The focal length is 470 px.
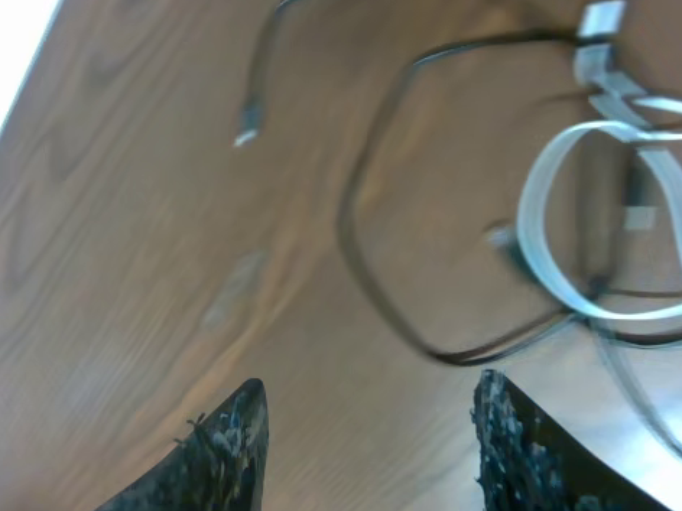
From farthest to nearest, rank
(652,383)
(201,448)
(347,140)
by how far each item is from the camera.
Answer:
1. (347,140)
2. (652,383)
3. (201,448)

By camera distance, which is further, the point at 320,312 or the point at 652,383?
the point at 320,312

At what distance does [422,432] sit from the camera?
0.321m

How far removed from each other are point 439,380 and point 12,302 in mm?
444

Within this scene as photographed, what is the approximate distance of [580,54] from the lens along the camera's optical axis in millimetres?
263

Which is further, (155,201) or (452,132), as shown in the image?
(155,201)

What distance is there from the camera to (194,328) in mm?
397

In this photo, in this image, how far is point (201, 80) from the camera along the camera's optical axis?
1.232ft

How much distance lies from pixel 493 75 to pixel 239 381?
0.962 ft

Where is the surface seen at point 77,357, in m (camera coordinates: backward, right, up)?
(-0.460, -0.253, -0.098)

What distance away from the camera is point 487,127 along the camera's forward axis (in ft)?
0.946

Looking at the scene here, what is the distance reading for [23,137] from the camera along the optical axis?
46.8 centimetres

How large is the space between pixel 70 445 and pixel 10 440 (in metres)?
0.092

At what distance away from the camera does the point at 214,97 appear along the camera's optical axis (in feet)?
1.219

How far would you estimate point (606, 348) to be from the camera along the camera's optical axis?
10.61 inches

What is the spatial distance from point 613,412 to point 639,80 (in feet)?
0.631

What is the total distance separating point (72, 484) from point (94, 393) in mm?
106

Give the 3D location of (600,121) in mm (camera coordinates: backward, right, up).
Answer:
(-262, 150, 77)

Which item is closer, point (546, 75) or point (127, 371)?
point (546, 75)

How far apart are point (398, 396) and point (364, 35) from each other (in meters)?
0.250

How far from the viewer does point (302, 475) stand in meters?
0.364

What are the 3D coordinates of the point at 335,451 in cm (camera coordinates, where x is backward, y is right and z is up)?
(-35.1, -0.3, -14.6)

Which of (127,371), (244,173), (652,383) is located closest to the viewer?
(652,383)
